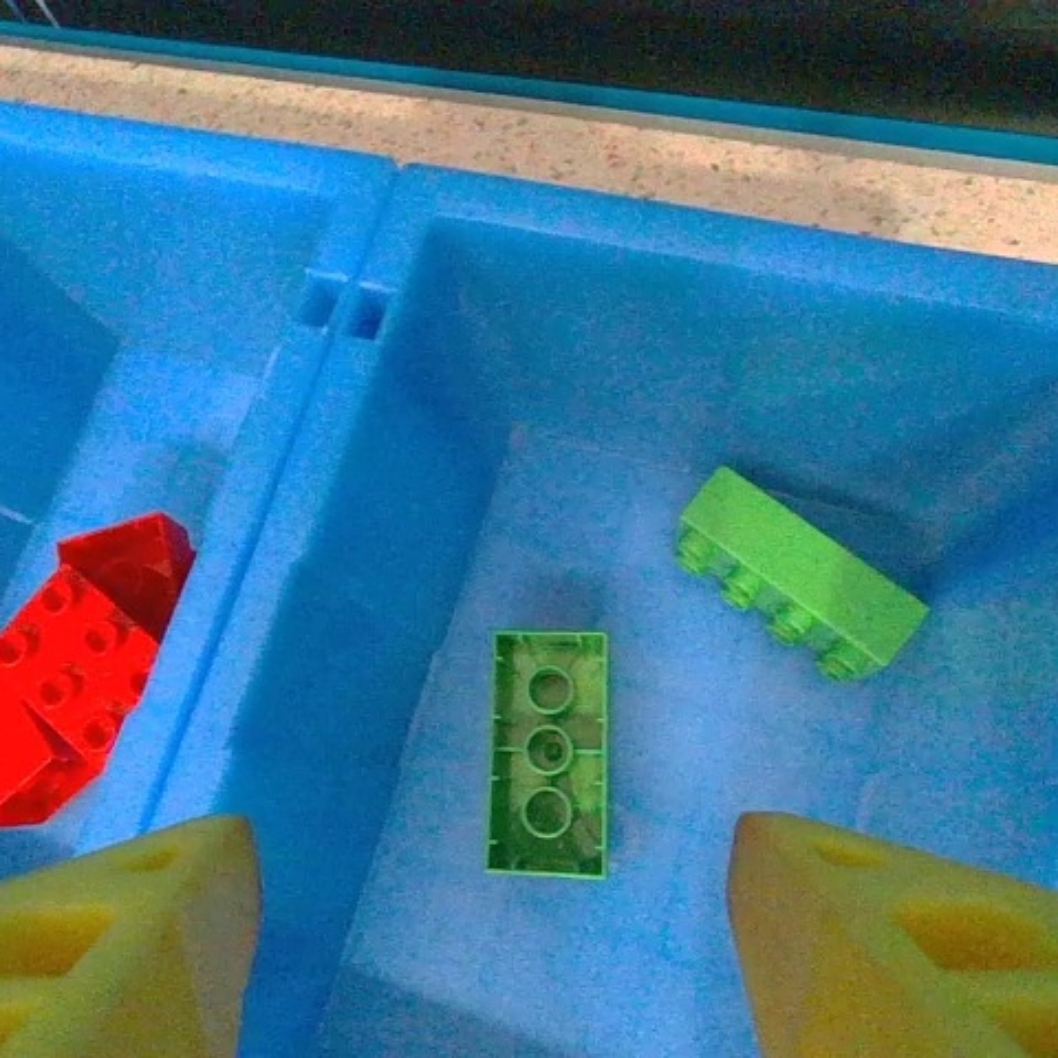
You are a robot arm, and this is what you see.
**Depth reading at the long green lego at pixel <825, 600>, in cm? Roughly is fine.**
I'd say 22 centimetres.

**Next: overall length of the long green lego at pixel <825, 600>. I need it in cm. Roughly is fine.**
It's 6 centimetres long.

